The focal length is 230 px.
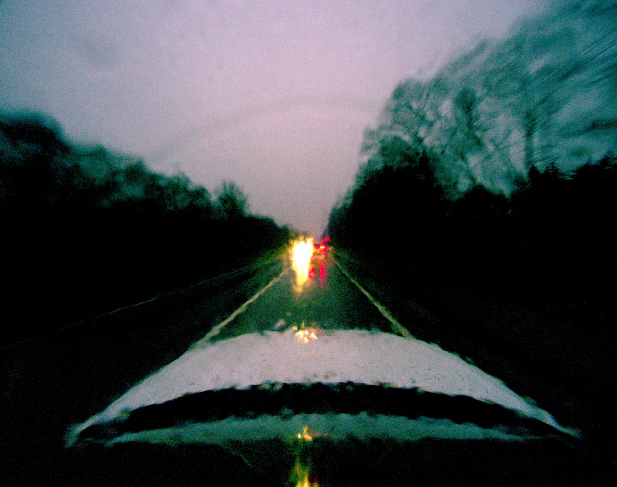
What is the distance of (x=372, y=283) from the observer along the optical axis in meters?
8.89

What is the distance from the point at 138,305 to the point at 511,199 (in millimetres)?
23478

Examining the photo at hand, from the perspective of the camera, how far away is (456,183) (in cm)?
2215

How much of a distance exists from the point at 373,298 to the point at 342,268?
7.07 m

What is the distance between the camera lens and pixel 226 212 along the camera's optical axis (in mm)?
34741

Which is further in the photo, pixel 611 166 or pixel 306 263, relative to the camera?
pixel 306 263

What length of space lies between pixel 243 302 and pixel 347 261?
13.1m

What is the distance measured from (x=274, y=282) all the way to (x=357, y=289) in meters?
3.63

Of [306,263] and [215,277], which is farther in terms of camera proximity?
[306,263]

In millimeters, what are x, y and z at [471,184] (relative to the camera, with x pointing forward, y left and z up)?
(23260, -16034, 5719)

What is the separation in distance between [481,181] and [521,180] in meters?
3.39

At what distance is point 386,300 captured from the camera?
651cm

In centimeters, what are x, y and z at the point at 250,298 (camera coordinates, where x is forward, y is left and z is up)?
(644, 174, -156)

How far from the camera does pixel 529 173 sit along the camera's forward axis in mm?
21248

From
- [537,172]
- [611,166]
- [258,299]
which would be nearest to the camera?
[258,299]

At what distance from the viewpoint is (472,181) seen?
2640 centimetres

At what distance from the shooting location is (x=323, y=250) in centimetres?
2160

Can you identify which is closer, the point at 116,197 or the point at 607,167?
the point at 607,167

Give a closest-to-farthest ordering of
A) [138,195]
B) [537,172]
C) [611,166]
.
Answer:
[611,166], [138,195], [537,172]

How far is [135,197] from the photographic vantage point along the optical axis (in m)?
18.2

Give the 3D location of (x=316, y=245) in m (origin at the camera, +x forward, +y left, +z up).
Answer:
(21.66, -0.32, -0.32)

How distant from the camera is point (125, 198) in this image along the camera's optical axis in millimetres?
19513

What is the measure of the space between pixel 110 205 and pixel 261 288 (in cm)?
1939
